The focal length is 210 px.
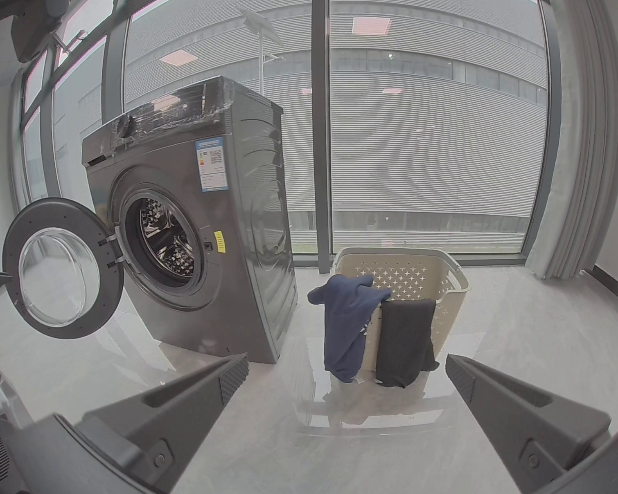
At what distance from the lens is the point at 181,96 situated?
1.195ft

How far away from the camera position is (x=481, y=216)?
1.081 m

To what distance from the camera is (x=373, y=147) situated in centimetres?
104.2

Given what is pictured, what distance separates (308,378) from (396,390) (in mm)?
286

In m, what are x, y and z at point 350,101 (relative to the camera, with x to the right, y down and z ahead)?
(0.192, -0.762, 0.960)

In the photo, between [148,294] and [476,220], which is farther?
[476,220]

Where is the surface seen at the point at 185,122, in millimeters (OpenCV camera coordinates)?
(-263, -253, 378)

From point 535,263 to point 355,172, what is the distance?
1306mm

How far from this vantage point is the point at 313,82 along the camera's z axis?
2.697ft

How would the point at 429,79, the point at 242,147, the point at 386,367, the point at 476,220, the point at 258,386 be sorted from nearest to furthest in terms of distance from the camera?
1. the point at 242,147
2. the point at 386,367
3. the point at 258,386
4. the point at 429,79
5. the point at 476,220

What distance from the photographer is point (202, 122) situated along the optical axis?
1.235 feet

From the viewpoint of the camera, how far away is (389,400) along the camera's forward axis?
0.520m

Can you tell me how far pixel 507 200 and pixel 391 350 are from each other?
1.308 meters

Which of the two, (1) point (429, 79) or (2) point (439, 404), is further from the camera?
(1) point (429, 79)

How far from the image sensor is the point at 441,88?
0.829 metres

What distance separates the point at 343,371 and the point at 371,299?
245mm

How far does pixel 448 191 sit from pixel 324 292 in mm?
1047

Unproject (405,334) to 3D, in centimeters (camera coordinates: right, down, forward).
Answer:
(24.0, 22.5, 47.8)

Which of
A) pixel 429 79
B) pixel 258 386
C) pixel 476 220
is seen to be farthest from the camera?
pixel 476 220

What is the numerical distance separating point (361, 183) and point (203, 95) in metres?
0.937

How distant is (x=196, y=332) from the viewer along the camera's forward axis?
2.229 feet

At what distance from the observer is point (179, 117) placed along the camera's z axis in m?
0.377

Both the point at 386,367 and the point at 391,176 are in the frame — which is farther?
the point at 391,176
